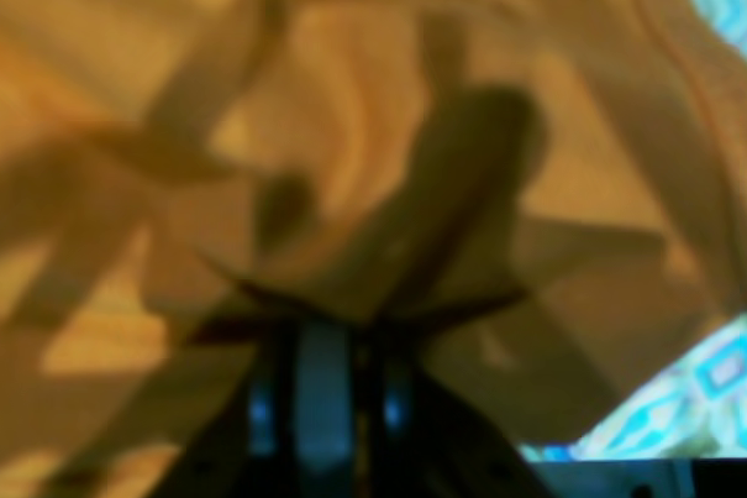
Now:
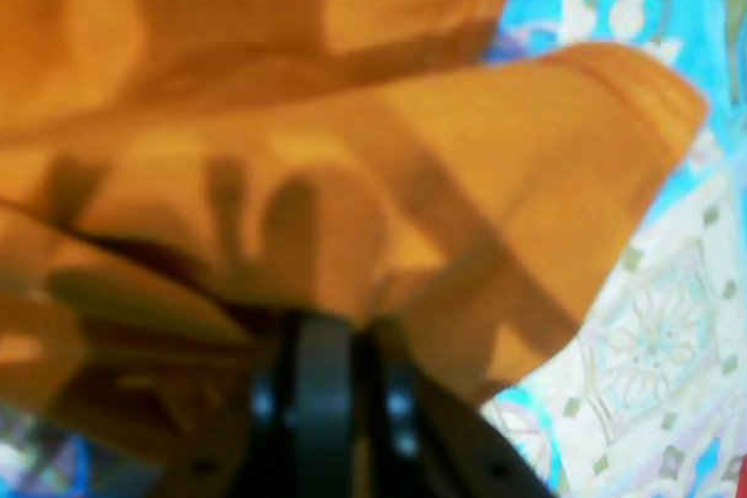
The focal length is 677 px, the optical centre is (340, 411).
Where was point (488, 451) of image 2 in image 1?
on the gripper
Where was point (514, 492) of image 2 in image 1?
on the gripper
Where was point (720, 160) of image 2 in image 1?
out of view
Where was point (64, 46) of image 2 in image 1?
out of view
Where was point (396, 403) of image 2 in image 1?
on the gripper
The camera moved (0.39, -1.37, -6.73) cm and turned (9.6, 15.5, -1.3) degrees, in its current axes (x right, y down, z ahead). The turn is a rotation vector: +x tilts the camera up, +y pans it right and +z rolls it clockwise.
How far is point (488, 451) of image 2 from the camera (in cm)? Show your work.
In image 1: it moves with the camera, so can't triangulate
Estimated depth ≈ 8.6 cm
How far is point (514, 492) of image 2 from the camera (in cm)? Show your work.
In image 1: it moves with the camera, so can't triangulate
Estimated depth ≈ 7.8 cm
